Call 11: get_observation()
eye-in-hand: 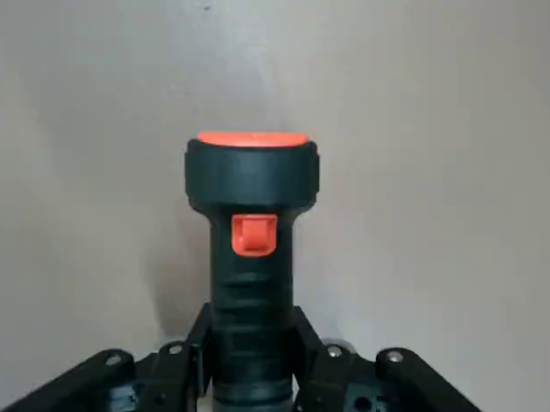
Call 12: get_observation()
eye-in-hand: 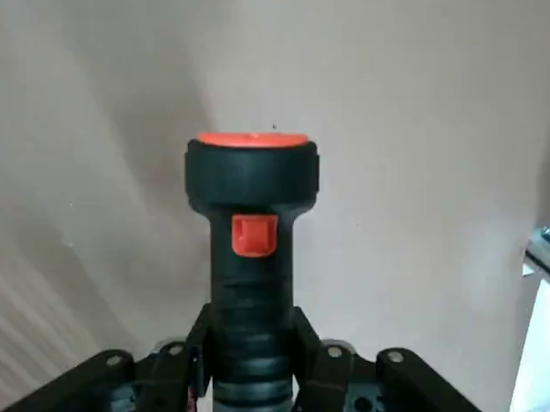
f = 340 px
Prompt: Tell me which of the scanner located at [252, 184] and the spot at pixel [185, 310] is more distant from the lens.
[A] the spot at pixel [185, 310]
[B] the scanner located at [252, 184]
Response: [A]

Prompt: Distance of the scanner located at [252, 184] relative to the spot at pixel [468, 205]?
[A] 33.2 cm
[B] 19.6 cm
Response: [A]

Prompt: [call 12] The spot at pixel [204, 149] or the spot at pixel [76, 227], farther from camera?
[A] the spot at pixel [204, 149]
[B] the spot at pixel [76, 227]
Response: [B]

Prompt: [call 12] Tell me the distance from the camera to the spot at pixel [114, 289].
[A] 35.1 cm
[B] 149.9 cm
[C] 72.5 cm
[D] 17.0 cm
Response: [A]

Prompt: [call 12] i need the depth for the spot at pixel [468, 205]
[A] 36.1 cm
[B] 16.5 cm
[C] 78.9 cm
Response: [A]

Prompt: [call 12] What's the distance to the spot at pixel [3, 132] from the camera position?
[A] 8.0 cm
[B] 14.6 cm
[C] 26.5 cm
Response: [C]

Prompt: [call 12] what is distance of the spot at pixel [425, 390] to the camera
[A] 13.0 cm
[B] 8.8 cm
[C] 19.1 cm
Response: [B]

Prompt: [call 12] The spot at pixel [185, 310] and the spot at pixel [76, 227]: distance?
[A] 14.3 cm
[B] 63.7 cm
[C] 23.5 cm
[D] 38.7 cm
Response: [A]

